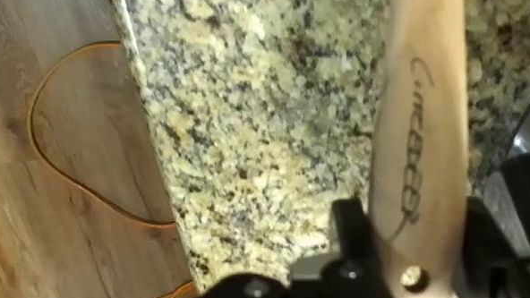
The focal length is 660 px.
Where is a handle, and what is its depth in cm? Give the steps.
Location: (419, 188)
Edges: (381, 98), (466, 102)
Size in pixels = √((466 − 381)² + (102 − 98)²) = 85 px
Real size ≈ 1.9 cm
Depth = focal length × real size ÷ size in pixels = 660 × 1.9 ÷ 85 = 14.8 cm
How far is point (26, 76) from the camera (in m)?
1.364
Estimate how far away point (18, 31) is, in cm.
131.3
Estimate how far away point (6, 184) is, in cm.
151.1
